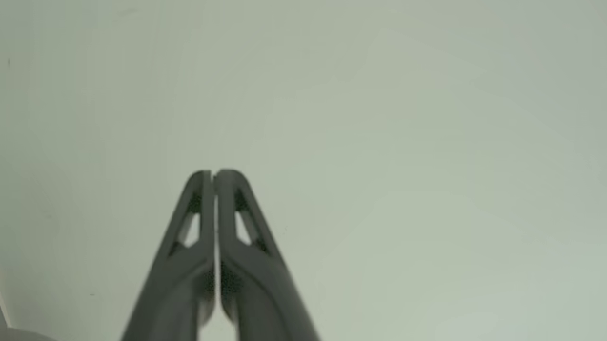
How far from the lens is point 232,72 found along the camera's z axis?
646 mm

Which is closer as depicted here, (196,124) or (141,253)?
(196,124)

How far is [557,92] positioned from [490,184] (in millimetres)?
168

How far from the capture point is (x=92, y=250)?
2.552 ft

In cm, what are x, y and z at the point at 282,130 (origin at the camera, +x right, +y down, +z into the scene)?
(-3.2, -6.2, 70.8)

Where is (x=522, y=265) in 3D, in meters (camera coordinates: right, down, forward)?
(0.383, 0.167, 0.924)

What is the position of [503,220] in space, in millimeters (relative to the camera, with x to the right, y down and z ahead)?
(328, 82, 861)

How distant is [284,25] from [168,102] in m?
0.198

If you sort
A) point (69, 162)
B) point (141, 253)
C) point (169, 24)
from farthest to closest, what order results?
point (141, 253), point (69, 162), point (169, 24)

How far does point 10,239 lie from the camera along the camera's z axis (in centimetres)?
74.1

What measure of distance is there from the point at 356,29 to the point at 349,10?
0.029 metres

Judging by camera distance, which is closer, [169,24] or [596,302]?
[169,24]

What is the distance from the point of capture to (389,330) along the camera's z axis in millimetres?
982

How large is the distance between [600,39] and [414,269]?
0.456 m

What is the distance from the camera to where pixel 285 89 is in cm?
67.2

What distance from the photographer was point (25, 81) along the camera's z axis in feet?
1.960

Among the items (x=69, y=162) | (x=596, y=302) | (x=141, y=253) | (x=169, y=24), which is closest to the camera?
(x=169, y=24)

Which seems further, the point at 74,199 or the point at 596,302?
the point at 596,302

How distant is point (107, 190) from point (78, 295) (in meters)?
0.259

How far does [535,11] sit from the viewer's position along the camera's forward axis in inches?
26.36

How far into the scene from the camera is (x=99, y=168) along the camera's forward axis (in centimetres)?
69.2

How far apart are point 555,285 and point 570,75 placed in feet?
1.394

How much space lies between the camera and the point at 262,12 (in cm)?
60.9
